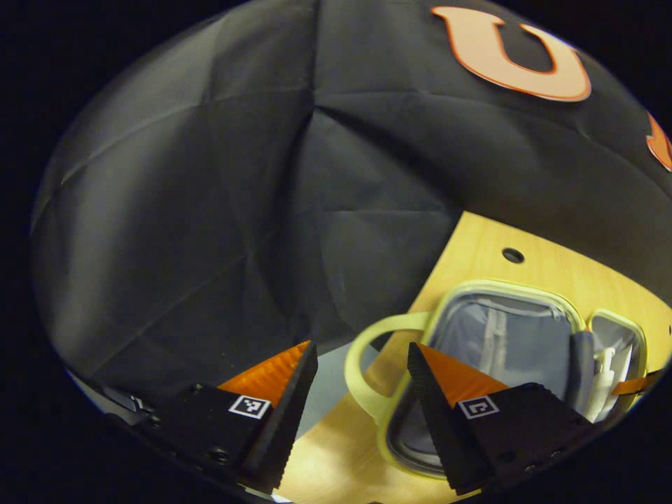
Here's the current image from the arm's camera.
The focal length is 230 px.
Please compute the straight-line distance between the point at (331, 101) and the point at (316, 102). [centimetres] about 4.4 centimetres
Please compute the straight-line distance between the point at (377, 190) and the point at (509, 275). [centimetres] about 39.8 centimetres
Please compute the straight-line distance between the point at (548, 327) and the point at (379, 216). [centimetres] about 50.4 centimetres
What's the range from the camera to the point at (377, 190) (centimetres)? about 56.3 centimetres
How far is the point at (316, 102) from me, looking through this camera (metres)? about 0.476 metres
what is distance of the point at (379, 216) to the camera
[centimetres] about 60.0 centimetres
